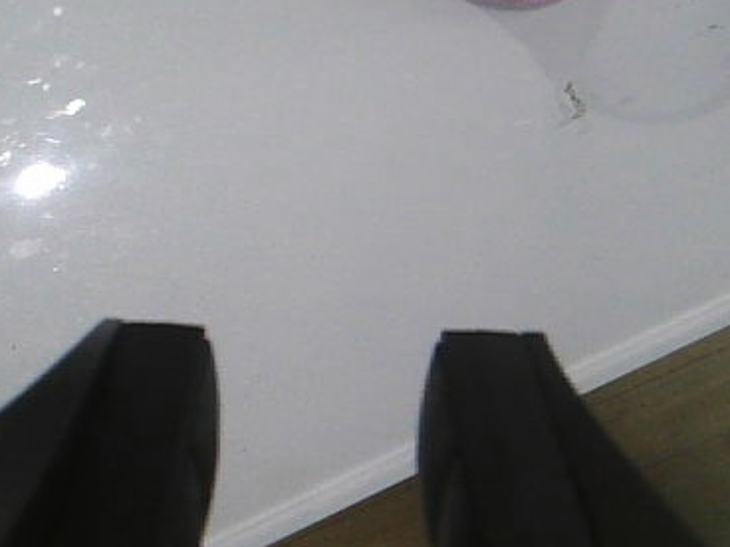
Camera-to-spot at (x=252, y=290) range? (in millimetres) around 356 millimetres
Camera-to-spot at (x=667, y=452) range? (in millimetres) around 1106 millimetres
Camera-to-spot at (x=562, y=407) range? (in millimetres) around 104 millimetres
